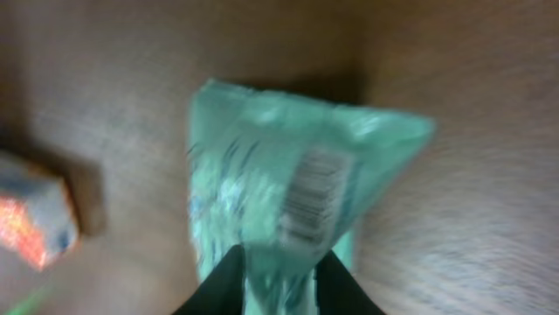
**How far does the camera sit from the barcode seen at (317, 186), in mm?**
76 mm

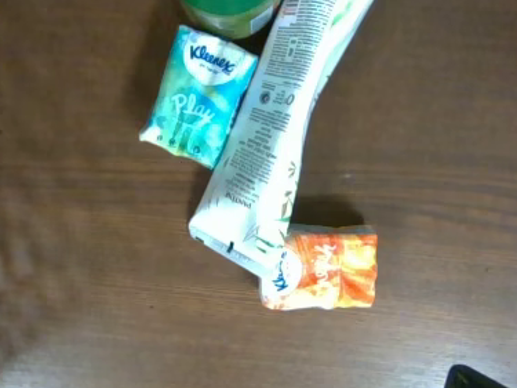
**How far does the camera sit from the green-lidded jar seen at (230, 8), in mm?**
224 mm

